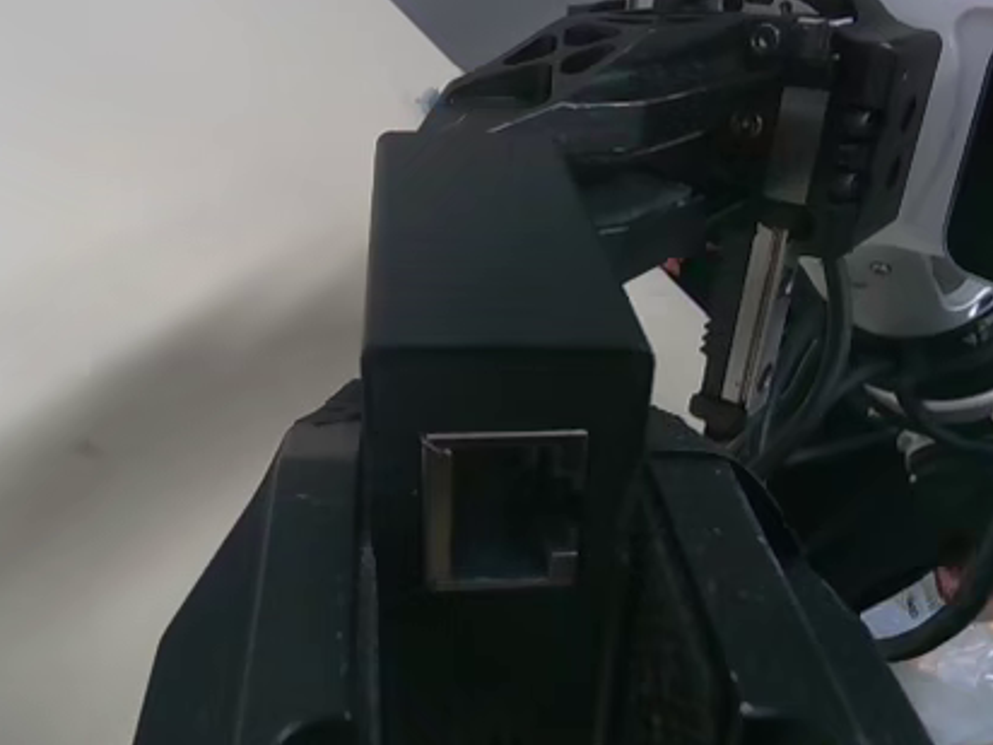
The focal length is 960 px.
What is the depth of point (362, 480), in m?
0.075
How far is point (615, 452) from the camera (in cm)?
7.0
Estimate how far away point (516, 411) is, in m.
0.069
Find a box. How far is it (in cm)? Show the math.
Pixel: (492, 483)
Edge pixels: (362, 494), (630, 494)
Size in the image = 630 - 362 = 268 px
Actual size ≈ 2.0 cm
Depth = focal length × actual size / size in the image = 960 × 2.0 / 268 = 7.2 cm
